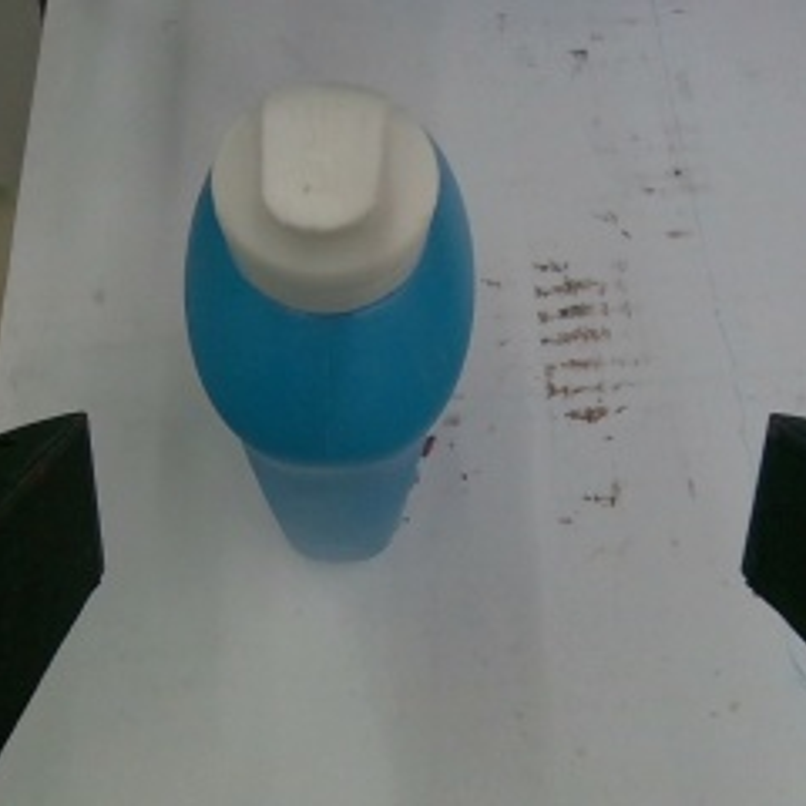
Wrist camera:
The white cap at (324, 162) measures 3.1 centimetres across.
From the look of it, the white cap at (324, 162) is 9.4 centimetres from the camera.
From the viewpoint of this photo, the bottle at (330, 280) is 10.2 centimetres away.
